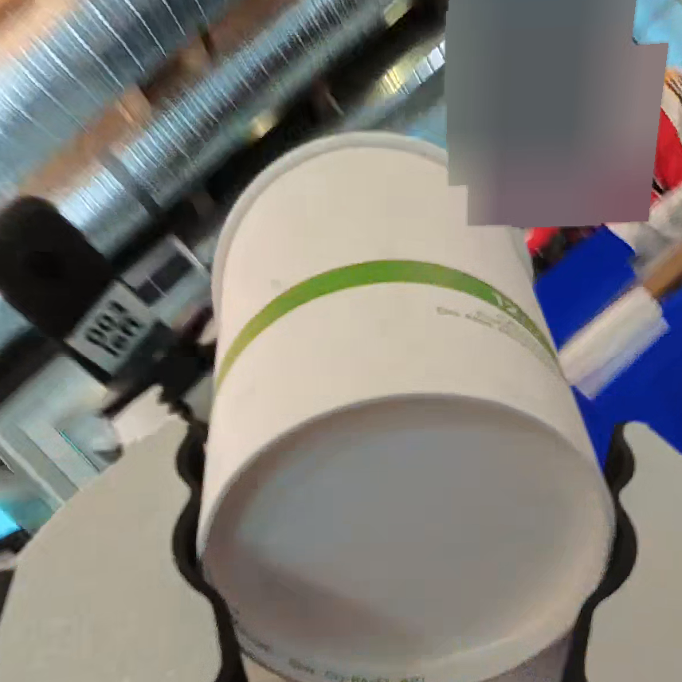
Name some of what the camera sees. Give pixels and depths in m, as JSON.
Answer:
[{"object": "white paper cup", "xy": [384, 389], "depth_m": 0.082}]

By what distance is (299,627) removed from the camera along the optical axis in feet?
0.31

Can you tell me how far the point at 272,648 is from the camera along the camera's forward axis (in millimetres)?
96

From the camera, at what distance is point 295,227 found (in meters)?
0.14

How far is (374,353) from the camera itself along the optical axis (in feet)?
0.29

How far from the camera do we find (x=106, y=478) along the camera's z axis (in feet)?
0.35

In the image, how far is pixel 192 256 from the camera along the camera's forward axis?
4811 mm
